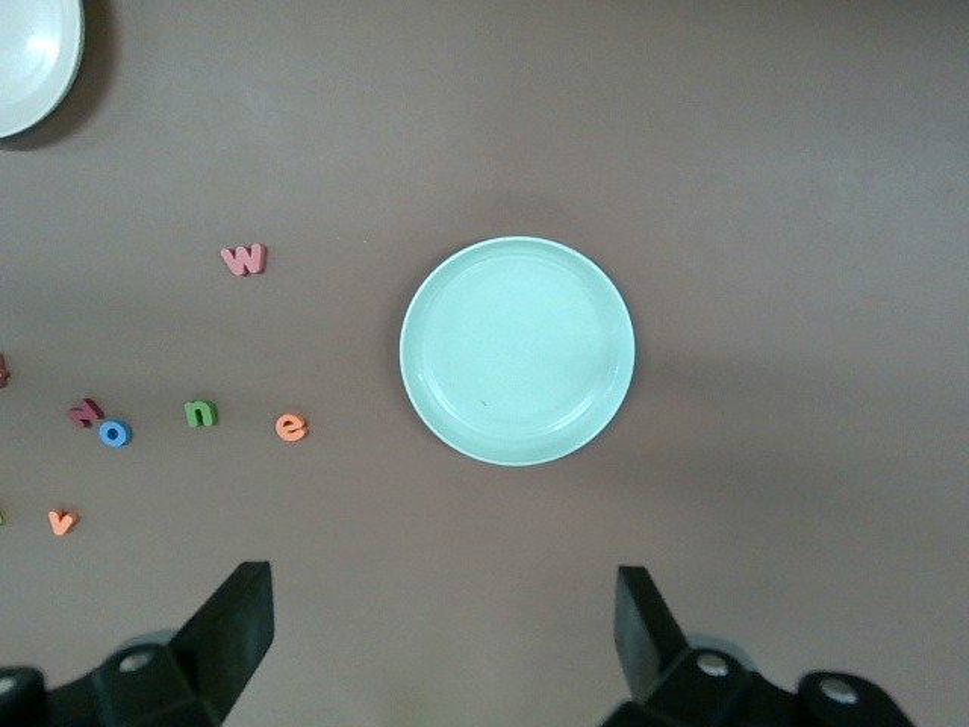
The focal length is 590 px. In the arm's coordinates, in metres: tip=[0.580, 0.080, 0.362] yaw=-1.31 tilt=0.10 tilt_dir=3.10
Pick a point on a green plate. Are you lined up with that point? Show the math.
Green plate: at (515, 347)
Where the gripper would land: (483, 347)
Offset right in the picture ~ 0.027 m
Offset up in the picture ~ 0.000 m
Picture right, in the arm's axes = (cos(yaw), sin(yaw)) = (cos(-1.31), sin(-1.31)) = (0.258, -0.966)
Picture up, in the arm's axes = (-sin(yaw), cos(yaw)) = (0.966, 0.258)
Move = offset right * picture right + offset up * picture up = 0.027 * (0.258, -0.966) + 0.000 * (0.966, 0.258) = (0.007, -0.026) m
New position = tip + move = (0.580, 0.080) + (0.007, -0.026) = (0.587, 0.054) m
Distance to move = sqrt(0.007**2 + (-0.026)**2) = 0.027 m
Lined up (within 0.02 m)? 0.027 >= 0.02, so no
